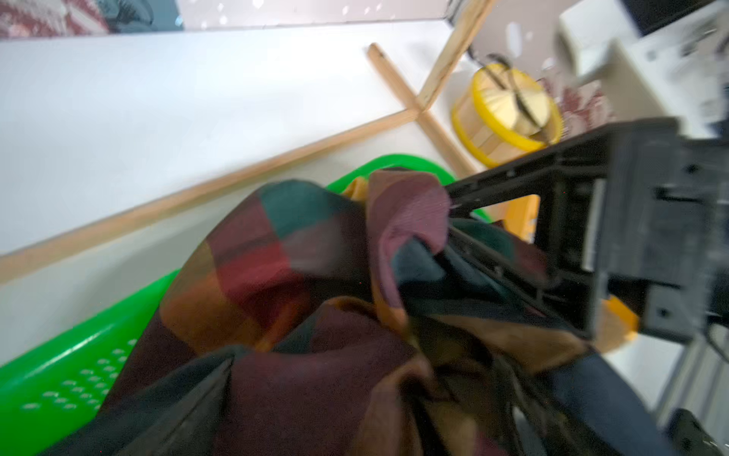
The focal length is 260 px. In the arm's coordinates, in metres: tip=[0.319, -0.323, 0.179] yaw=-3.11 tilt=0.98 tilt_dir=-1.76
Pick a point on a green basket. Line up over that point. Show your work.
Green basket: pixel (72, 383)
Where the gripper would land: (308, 365)
Error right in the picture ≈ -0.132 m
Error up in the picture ≈ -0.007 m
Picture right, in the arm's axes = (cos(yaw), sin(yaw)) = (cos(-3.11), sin(-3.11)) = (-1.000, -0.032)
Picture up, in the arm's axes = (-sin(yaw), cos(yaw)) = (0.032, -1.000)
Move = error right × picture right + error up × picture up = -0.132 × (-1.000, -0.032) + (-0.007) × (0.032, -1.000) = (0.132, 0.011) m
New position = tip + move = (0.319, -0.323) + (0.132, 0.011) = (0.451, -0.312) m
Distance to move = √(0.132² + 0.011²) = 0.132 m
Lined up already (within 0.02 m)? 0.132 ≥ 0.02, so no
